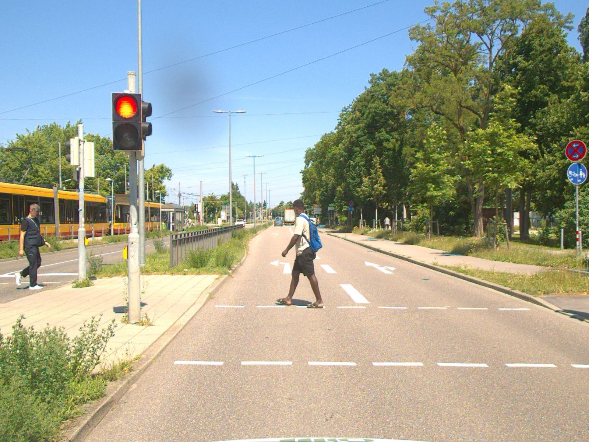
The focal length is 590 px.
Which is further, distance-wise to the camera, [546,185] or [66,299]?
[546,185]

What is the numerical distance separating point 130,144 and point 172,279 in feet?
20.5

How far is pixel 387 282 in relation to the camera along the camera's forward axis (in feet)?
46.4

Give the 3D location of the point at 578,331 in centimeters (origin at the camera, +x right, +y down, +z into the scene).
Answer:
(393, 146, 824)

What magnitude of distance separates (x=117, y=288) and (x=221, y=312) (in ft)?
11.4

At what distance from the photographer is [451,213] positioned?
42856 millimetres

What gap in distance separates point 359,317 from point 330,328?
2.92 feet

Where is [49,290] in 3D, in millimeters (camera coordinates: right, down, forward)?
(-5207, 1405, 12636)

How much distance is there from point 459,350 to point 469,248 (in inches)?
678

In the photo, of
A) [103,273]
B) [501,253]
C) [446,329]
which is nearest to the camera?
[446,329]

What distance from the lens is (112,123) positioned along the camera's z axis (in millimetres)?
7847

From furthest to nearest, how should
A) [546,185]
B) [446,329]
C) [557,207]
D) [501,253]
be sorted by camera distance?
[546,185] > [557,207] > [501,253] > [446,329]

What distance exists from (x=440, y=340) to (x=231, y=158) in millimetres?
35662

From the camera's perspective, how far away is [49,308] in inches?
368

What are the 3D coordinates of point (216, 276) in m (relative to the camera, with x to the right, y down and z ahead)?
(-1.88, 1.28, 14.38)

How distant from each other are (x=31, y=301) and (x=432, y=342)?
7.35 m

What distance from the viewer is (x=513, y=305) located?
10.7m

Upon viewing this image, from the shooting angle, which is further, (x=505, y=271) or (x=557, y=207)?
(x=557, y=207)

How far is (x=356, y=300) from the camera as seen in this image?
11094mm

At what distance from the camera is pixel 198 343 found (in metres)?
7.17

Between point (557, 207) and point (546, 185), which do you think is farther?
point (546, 185)

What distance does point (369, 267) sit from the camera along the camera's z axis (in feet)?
61.1

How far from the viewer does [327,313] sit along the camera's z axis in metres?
9.57
